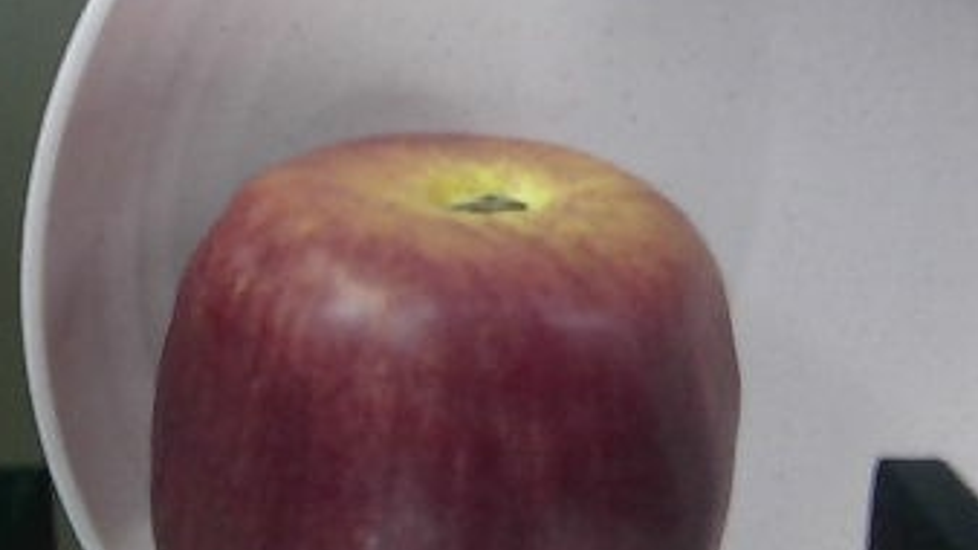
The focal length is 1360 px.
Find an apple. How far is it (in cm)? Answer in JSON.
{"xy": [447, 383], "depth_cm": 14.3}
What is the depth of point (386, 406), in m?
0.143
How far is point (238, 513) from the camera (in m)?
0.153
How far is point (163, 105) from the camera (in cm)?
19.0
